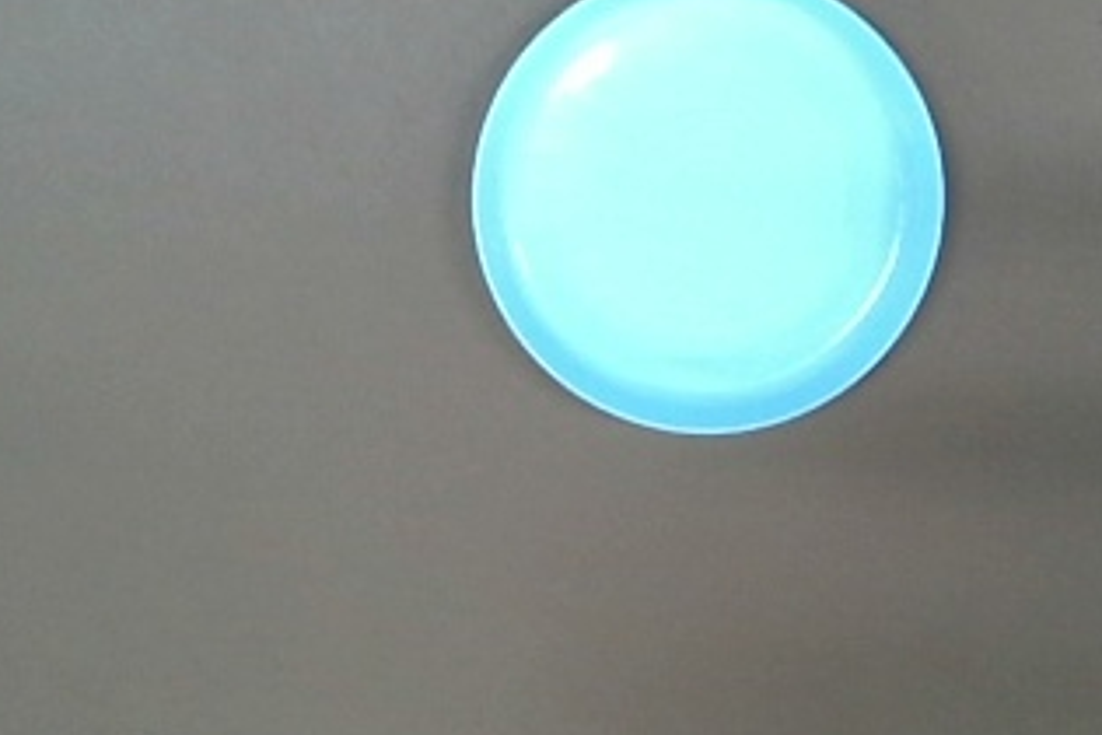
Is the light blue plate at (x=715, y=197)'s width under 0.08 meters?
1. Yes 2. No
2
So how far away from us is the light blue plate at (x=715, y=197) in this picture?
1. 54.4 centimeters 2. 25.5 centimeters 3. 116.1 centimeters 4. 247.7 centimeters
1
